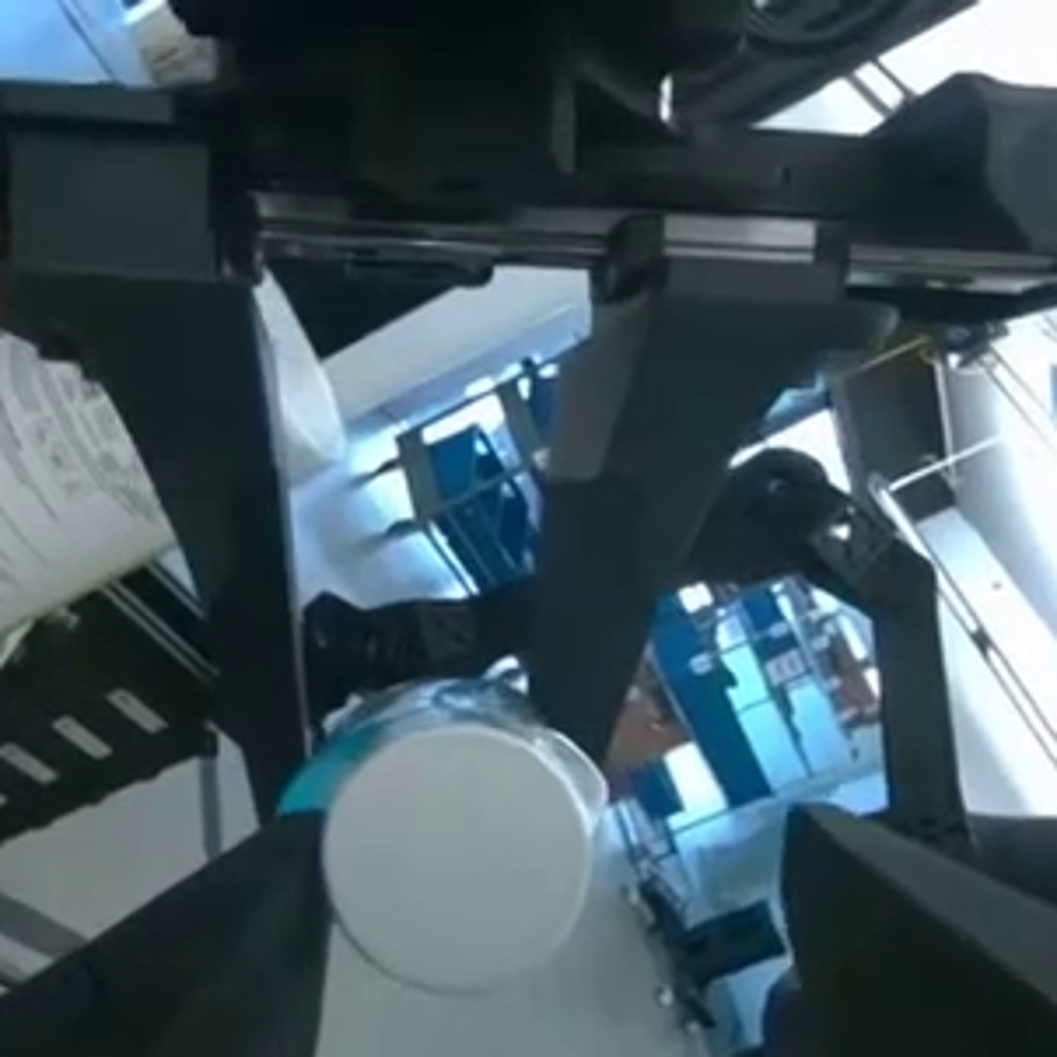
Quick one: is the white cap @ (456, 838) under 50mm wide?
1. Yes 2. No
1

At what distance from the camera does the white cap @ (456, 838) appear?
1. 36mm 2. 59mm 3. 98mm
3

